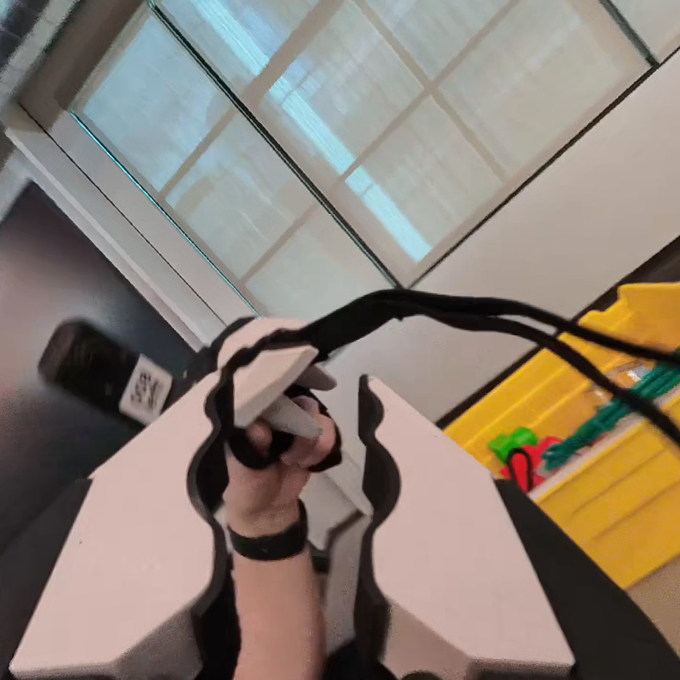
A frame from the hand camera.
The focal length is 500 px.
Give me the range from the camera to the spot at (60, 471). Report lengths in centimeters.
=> The spot at (60, 471) is at a depth of 159.6 centimeters.
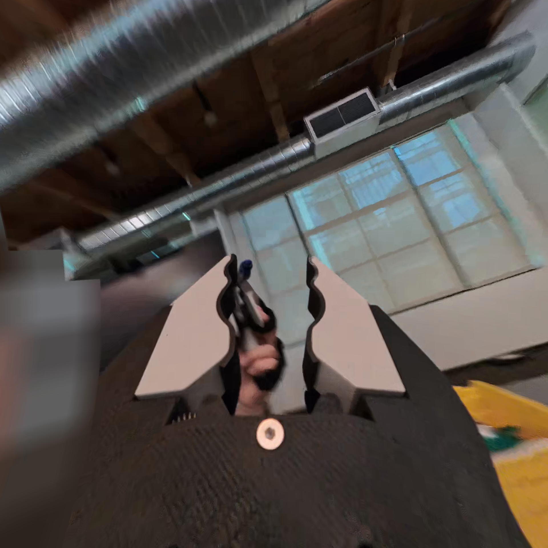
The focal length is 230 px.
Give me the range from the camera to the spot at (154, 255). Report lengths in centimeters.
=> The spot at (154, 255) is at a depth of 170.7 centimeters.
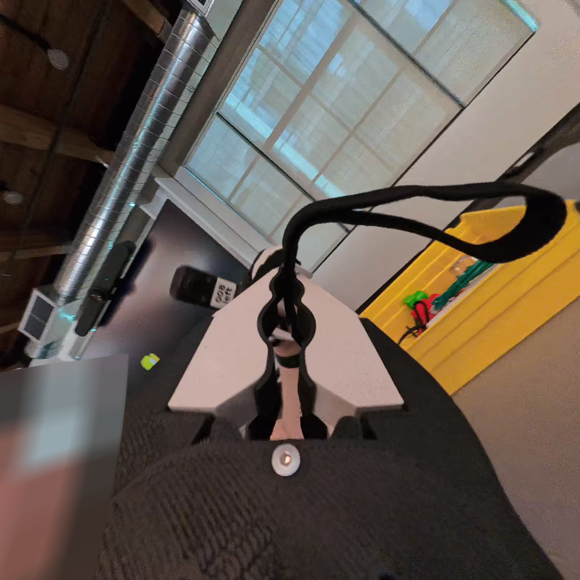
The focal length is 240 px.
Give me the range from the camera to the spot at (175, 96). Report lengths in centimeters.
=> The spot at (175, 96) is at a depth of 206.4 centimeters.
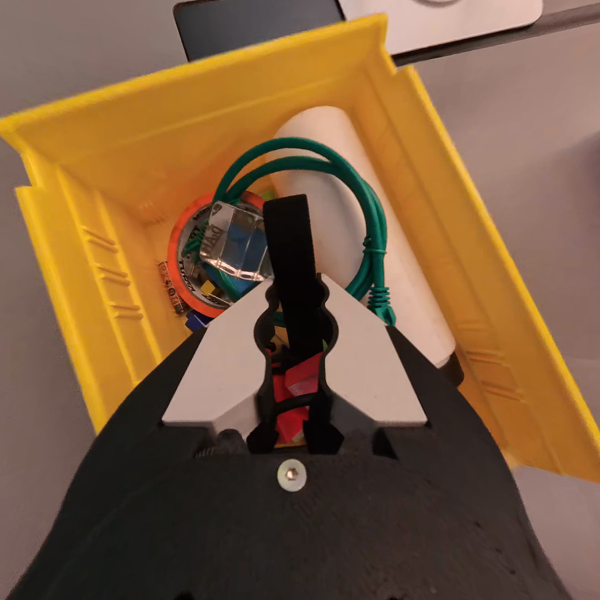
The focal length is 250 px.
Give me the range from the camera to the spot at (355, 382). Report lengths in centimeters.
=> The spot at (355, 382) is at a depth of 7.3 centimeters.
